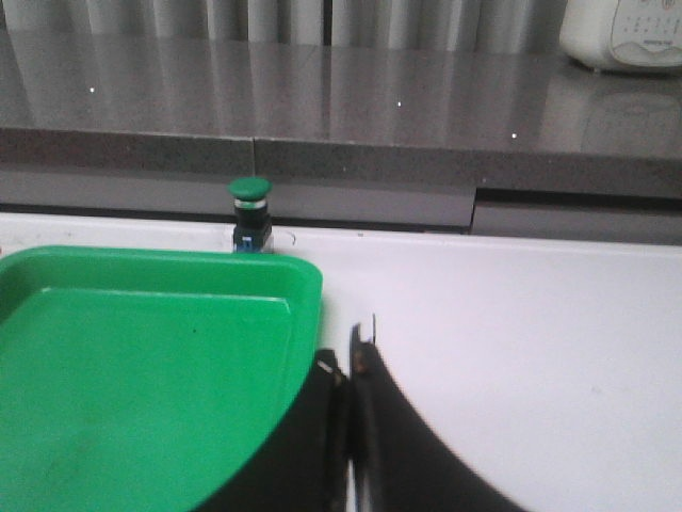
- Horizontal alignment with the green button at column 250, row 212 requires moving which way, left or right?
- I'm going with left.
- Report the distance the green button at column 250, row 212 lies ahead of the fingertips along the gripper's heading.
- 0.341m or so.
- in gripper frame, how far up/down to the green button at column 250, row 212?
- Move 0.065m down.
